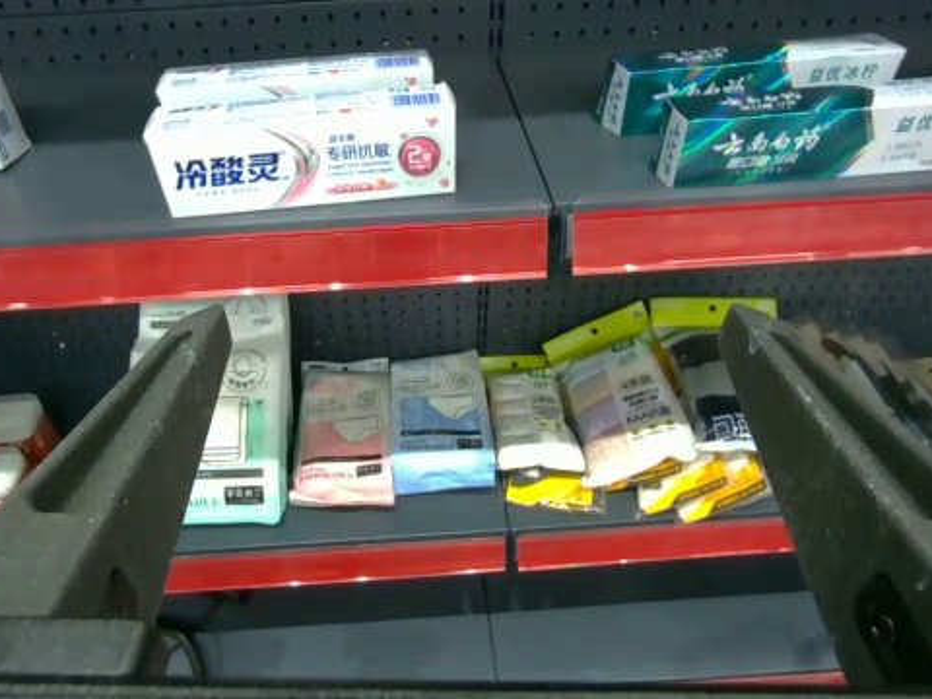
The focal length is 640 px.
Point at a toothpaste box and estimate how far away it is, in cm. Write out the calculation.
Pixel: (859, 59)
Edges: (601, 98), (896, 68)
Size in pixels = sqrt((896 - 601)**2 + (98 - 68)**2) = 297 px
True size ~ 22.4 cm
Depth = focal length * true size / size in pixels = 640 * 22.4 / 297 = 48.3 cm
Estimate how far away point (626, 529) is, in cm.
70.0
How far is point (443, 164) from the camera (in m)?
0.409
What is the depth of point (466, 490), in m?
0.740
